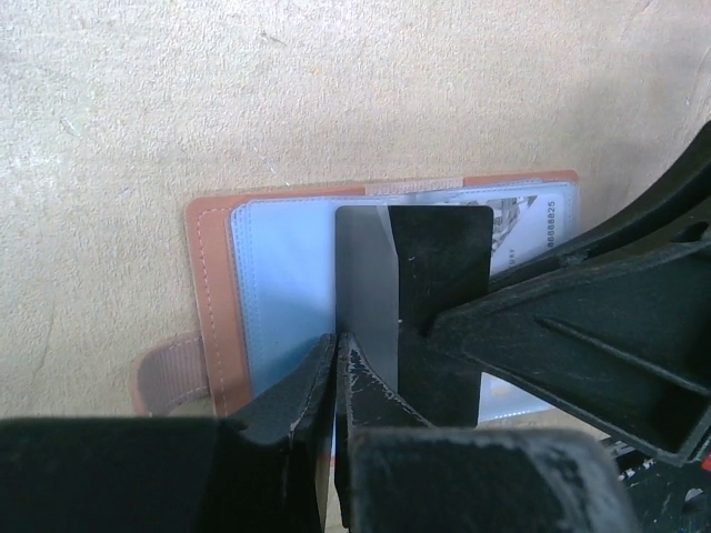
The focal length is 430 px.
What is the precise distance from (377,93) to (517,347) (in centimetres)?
9.7

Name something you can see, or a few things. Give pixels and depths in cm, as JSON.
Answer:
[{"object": "card holder", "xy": [211, 300], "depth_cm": 13.6}]

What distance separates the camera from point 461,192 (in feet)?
0.509

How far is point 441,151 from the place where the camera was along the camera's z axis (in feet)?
0.531

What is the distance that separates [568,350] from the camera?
138 mm

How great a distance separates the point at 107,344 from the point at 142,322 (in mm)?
12

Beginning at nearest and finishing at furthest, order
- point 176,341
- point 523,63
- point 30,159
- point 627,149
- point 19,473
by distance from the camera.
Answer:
point 19,473 → point 30,159 → point 176,341 → point 523,63 → point 627,149

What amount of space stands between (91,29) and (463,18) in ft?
0.396

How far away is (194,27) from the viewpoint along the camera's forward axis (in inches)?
4.83

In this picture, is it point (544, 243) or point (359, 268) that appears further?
point (544, 243)

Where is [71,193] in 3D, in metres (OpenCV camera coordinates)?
(-0.079, -0.021, 0.117)

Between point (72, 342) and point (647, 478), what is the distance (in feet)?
0.978

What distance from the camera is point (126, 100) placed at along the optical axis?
4.67 inches

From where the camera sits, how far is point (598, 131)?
0.633 feet

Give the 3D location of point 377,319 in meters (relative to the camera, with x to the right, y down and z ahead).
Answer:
(0.005, 0.016, 0.146)

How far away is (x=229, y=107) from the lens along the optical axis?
130mm

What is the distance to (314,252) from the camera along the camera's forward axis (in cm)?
14.0

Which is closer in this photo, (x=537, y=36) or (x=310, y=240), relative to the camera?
(x=310, y=240)
